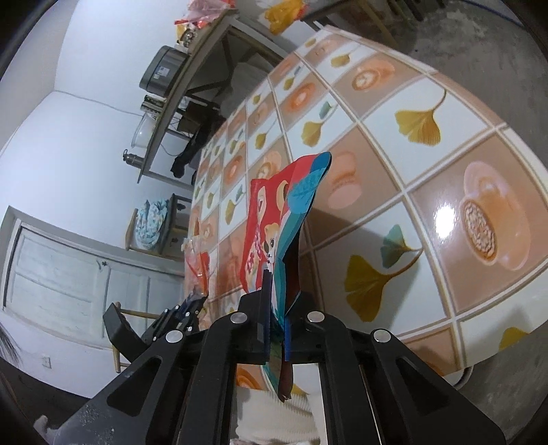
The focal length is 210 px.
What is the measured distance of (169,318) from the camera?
26.5 cm

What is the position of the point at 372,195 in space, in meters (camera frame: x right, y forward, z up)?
(0.072, 0.148, 0.024)

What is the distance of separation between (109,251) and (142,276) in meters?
0.369

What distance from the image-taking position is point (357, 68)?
0.658 ft

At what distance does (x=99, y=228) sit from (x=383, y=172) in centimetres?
199.2

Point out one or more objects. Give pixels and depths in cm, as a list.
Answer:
- desk [411,164]: 12.4 cm

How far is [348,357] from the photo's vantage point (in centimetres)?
5.8

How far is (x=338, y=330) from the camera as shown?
7.2cm

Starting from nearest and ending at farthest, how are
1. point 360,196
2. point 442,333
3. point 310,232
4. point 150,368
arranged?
point 150,368, point 442,333, point 360,196, point 310,232

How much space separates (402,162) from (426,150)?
2.2cm

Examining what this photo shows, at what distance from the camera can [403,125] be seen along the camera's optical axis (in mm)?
135

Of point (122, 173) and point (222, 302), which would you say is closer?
point (222, 302)

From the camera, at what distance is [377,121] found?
15.8cm

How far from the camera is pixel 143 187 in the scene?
5.363 feet

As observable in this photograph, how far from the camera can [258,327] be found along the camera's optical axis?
0.265 ft

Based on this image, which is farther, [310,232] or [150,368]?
[310,232]

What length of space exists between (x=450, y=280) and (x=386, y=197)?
7.4cm

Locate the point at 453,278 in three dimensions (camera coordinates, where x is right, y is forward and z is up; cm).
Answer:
(9.8, 8.5, -2.9)
